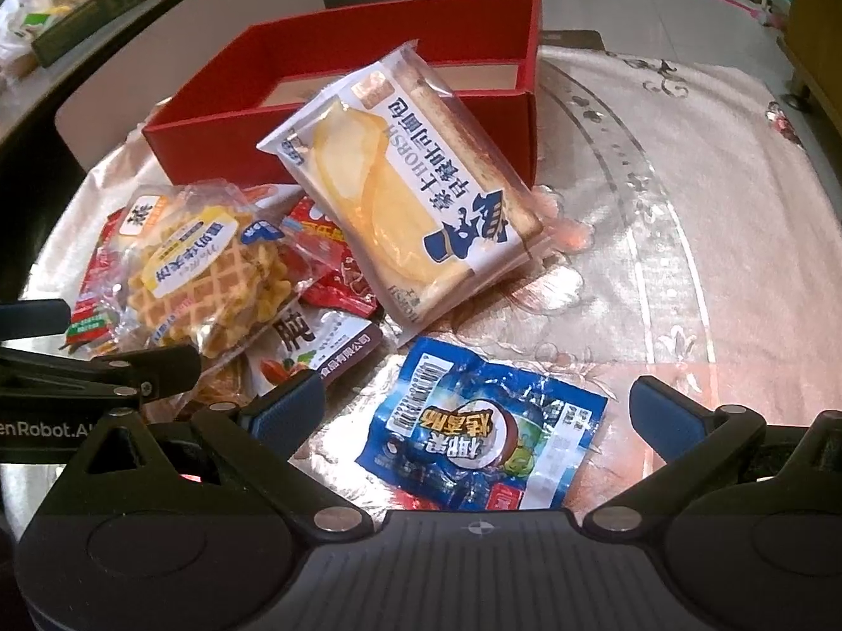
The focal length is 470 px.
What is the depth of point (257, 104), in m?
0.402
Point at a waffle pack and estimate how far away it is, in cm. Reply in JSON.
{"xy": [204, 273], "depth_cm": 18.8}
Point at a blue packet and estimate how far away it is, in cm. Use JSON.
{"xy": [482, 431], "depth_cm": 18.3}
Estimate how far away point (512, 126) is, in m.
0.247
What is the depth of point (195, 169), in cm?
29.9
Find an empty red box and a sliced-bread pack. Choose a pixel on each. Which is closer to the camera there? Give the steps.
Empty red box: at (229, 140), depth ≈ 27.3 cm
Sliced-bread pack: at (412, 191), depth ≈ 22.1 cm
Depths: 22.1 < 27.3
Closer to the camera: sliced-bread pack
